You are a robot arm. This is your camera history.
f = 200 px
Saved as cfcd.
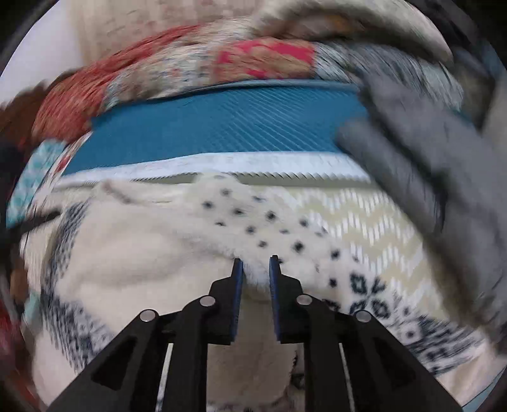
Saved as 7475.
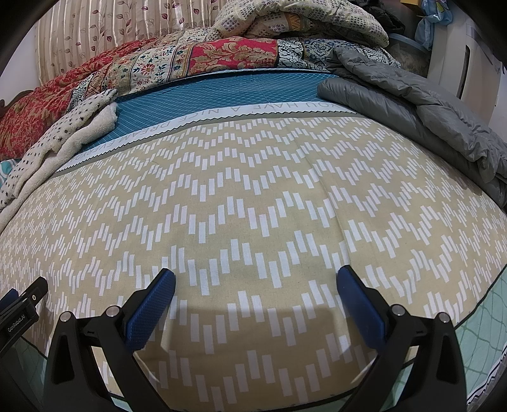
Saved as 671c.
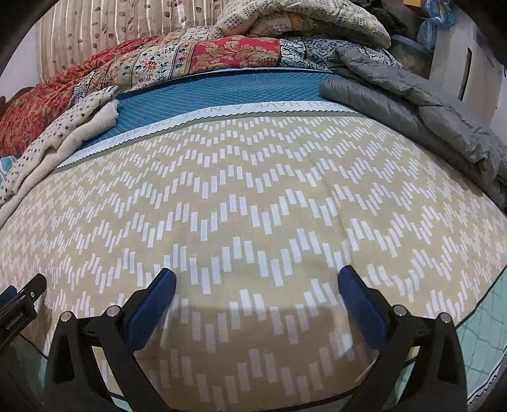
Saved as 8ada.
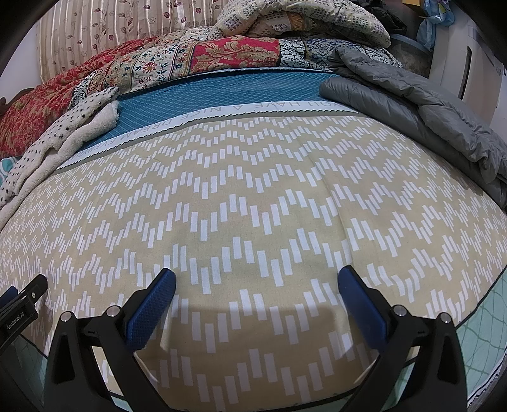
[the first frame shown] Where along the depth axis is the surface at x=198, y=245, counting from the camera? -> 13.9 cm
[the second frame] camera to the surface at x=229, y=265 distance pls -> 10.9 cm
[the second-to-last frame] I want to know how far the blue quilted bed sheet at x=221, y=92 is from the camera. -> 30.5 cm
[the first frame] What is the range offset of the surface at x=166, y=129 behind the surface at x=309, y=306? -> 27.3 cm
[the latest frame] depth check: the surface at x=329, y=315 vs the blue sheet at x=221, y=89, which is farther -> The blue sheet at x=221, y=89
